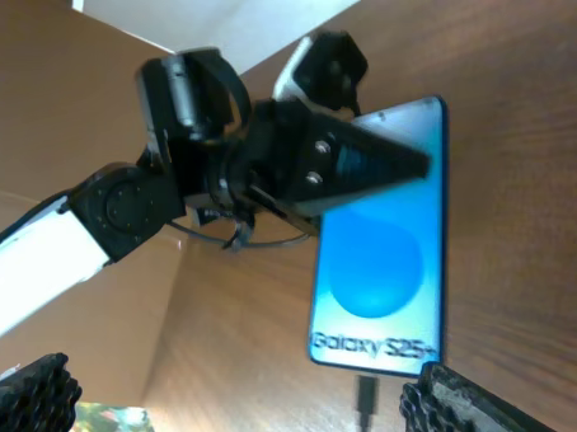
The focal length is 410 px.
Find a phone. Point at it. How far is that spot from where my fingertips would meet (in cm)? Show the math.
Where the fingertips would meet: pixel (244, 378), depth ≈ 9.5 cm
Phone: pixel (380, 275), depth ≈ 22.5 cm
Ahead = object depth - fingertip depth = 22.5 - 9.5 = 13.0 cm
Right of the fingertips ≈ 7.4 cm
Down from the fingertips ≈ -0.9 cm
Straight-line distance = √(ahead² + right² + down²) = √(13.0² + 7.4² + (-0.9)²) = 15.0 cm
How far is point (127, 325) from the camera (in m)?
0.948
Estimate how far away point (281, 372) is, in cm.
51.3
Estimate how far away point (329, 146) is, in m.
0.253
